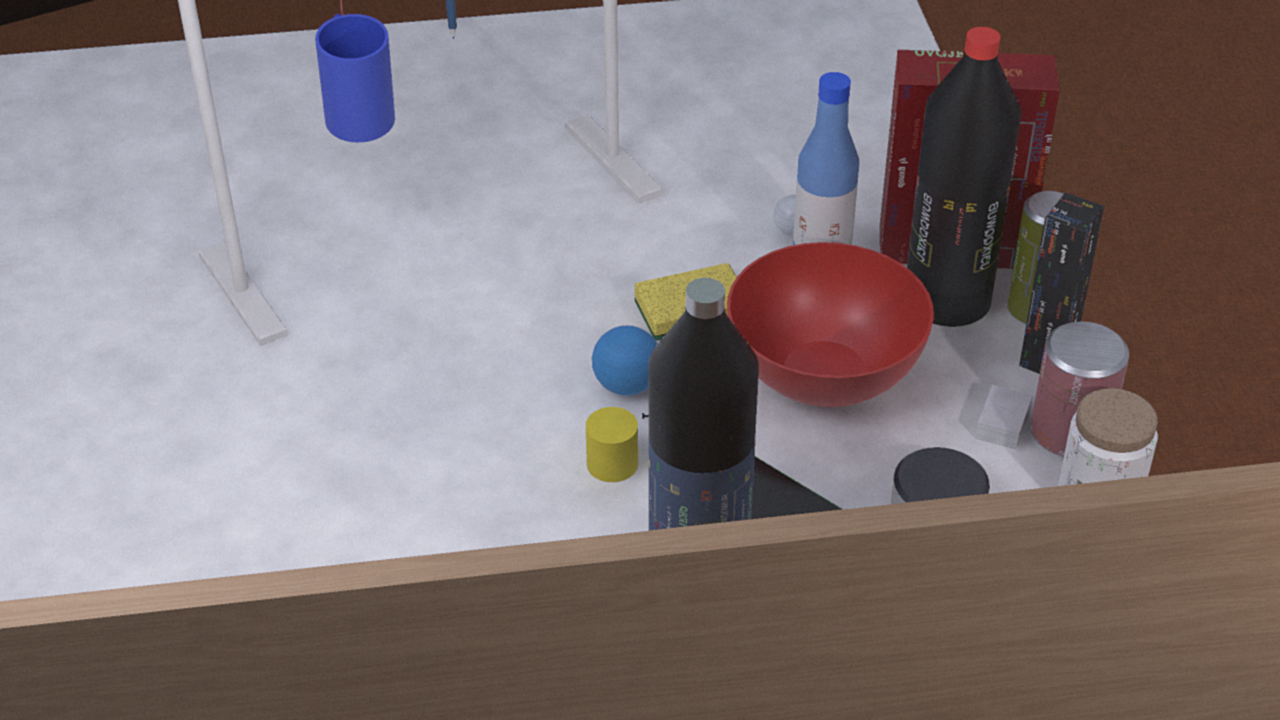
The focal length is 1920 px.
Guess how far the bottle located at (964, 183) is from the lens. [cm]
179
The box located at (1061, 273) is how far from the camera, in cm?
177
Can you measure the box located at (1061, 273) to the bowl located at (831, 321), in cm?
24
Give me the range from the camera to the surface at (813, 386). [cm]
175
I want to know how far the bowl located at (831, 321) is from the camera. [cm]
189
